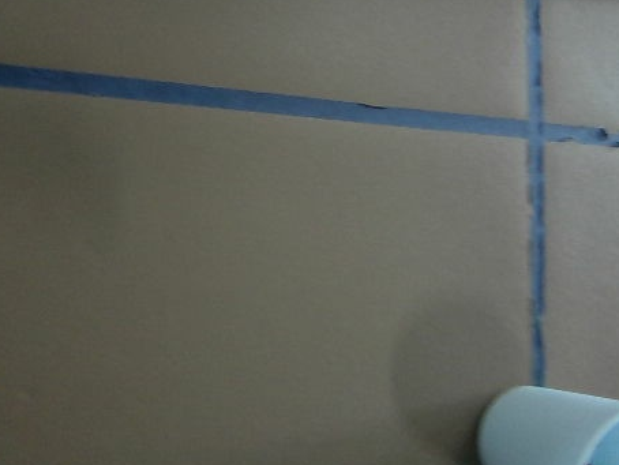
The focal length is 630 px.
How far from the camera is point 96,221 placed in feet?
0.920

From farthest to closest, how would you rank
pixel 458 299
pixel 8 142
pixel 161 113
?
pixel 458 299
pixel 161 113
pixel 8 142

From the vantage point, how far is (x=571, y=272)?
36.0 centimetres

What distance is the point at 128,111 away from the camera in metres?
0.284

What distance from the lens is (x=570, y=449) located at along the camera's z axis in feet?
0.877

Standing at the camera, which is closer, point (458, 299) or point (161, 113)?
point (161, 113)

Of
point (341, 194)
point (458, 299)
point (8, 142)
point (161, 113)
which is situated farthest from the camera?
point (458, 299)

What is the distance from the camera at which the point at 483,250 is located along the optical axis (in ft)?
1.123

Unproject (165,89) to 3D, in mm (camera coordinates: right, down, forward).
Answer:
(-67, -66, 289)

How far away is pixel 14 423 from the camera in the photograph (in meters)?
0.271

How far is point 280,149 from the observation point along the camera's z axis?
1.006 feet

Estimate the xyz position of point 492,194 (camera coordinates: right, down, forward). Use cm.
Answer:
(9.9, -2.1, 34.4)

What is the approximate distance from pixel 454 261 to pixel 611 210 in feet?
0.346

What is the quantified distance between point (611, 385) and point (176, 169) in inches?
10.65

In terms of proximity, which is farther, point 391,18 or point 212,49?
point 391,18

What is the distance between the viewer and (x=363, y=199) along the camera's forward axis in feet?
1.052

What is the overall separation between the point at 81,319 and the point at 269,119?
0.415 feet

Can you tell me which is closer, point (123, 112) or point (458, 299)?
point (123, 112)

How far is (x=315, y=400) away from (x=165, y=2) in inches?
7.98

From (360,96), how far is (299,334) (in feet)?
0.404

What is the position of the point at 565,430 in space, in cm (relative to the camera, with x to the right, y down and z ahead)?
(10.8, 8.4, 27.7)

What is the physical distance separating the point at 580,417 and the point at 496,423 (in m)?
0.051

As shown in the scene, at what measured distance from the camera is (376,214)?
1.059 feet
